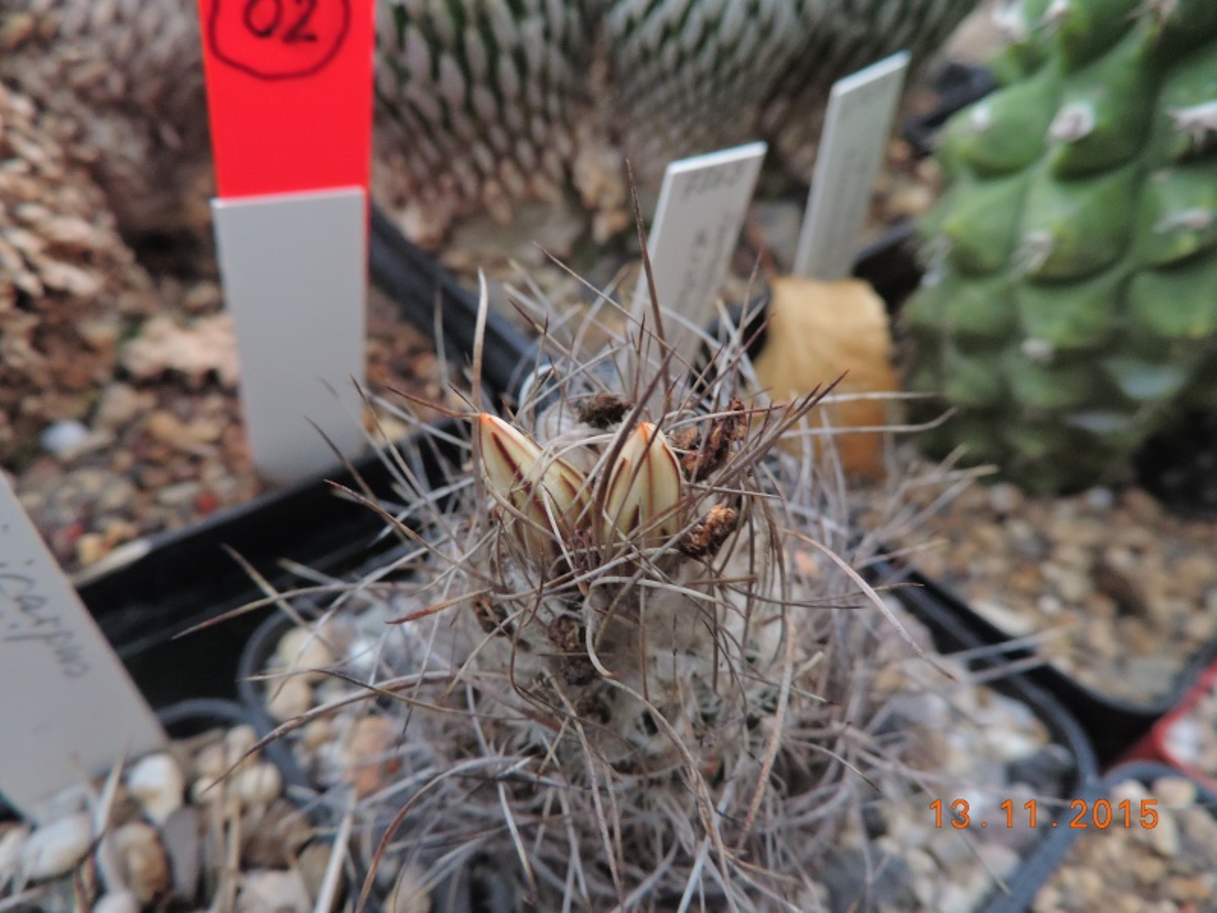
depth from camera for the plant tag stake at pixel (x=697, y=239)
Its depth is about 21.2 cm.
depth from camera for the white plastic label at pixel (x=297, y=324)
Its depth is about 21.0 cm.
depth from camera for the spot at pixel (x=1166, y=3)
Its depth is about 20.1 cm.
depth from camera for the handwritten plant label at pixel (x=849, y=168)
Its depth is about 24.2 cm.
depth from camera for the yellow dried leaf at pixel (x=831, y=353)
Its depth is about 24.0 cm.
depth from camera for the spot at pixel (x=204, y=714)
Its depth is about 20.1 cm.
